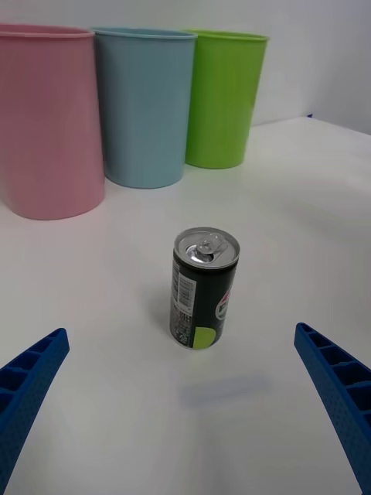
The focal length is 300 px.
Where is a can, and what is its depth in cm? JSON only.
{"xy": [204, 288], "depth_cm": 23.4}
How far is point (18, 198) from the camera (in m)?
0.421
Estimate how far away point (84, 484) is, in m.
0.201
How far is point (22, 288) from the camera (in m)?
0.332
